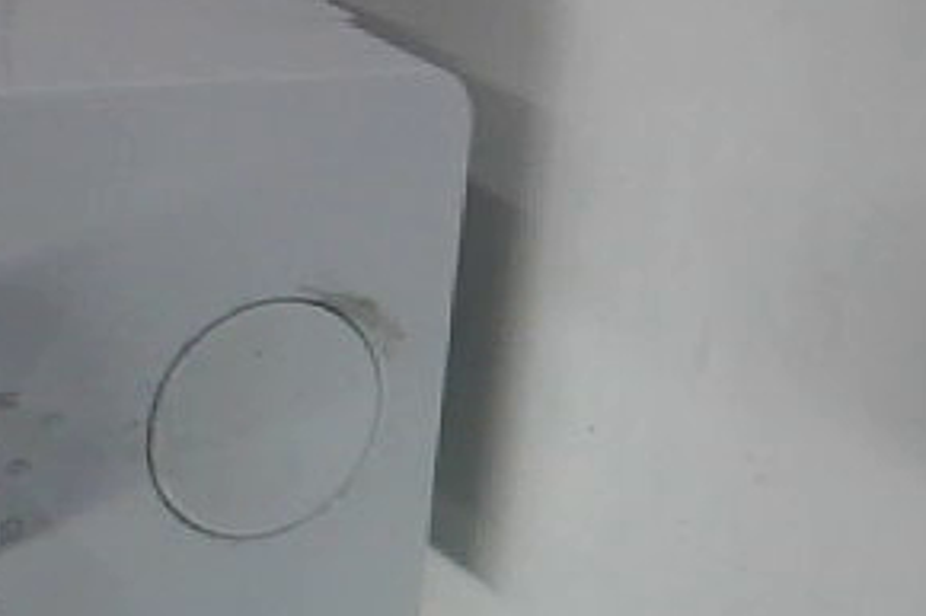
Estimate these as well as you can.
The round button at pixel (269, 403) has a width of 0.035 metres.
The camera is separated from the round button at pixel (269, 403) by 0.219 metres.
